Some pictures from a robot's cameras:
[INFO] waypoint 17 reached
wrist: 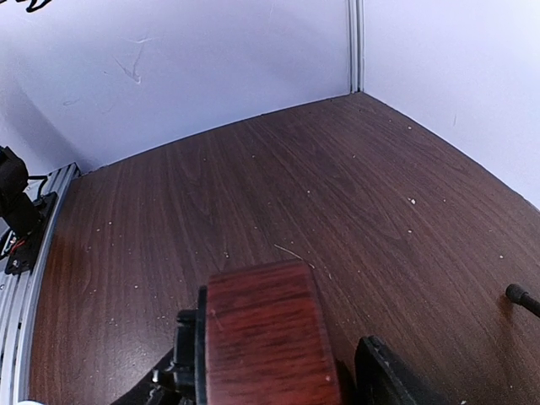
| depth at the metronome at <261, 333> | 2.0in |
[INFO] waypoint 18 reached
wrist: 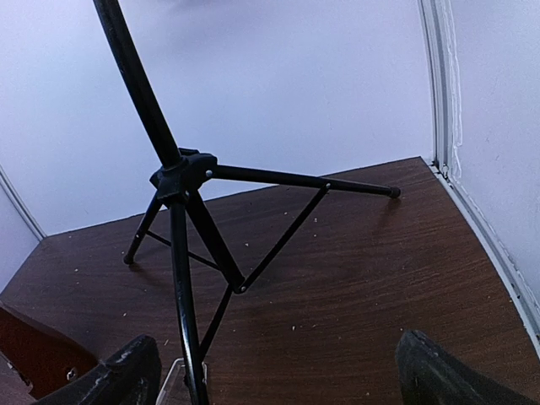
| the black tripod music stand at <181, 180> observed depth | 9.0in |
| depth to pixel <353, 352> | 9.9in |
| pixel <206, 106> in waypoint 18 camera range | 19.5in |
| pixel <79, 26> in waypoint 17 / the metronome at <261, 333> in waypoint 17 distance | 24.6in |
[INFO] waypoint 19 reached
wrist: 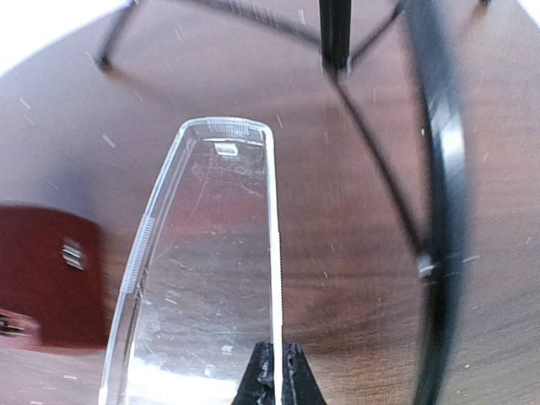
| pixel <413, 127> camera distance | 7.6in |
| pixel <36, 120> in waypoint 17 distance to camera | 18.1in |
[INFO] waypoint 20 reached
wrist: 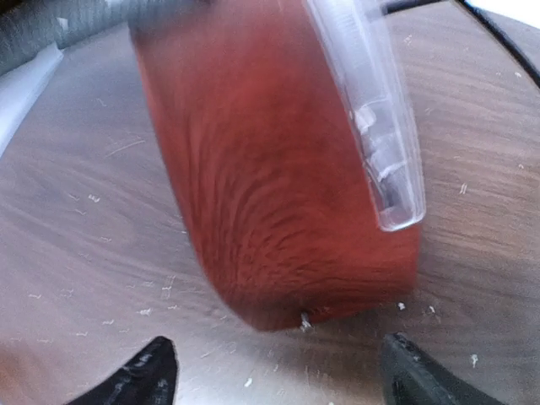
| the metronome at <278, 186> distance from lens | 3.2in |
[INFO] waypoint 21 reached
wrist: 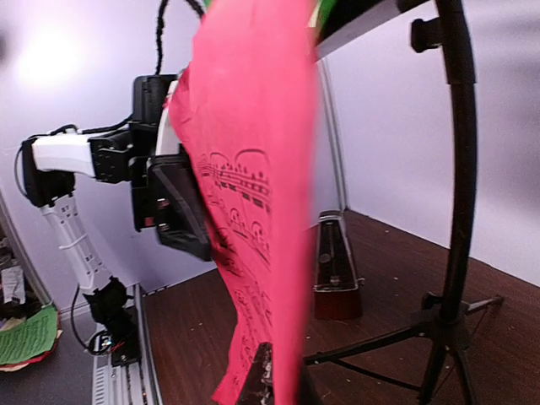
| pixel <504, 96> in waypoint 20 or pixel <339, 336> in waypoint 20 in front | pixel <339, 336> in waypoint 20 |
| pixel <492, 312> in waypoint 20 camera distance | 5.7in |
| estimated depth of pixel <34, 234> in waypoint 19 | 5.4in |
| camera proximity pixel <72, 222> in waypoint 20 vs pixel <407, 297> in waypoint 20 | pixel <407, 297> in waypoint 20 |
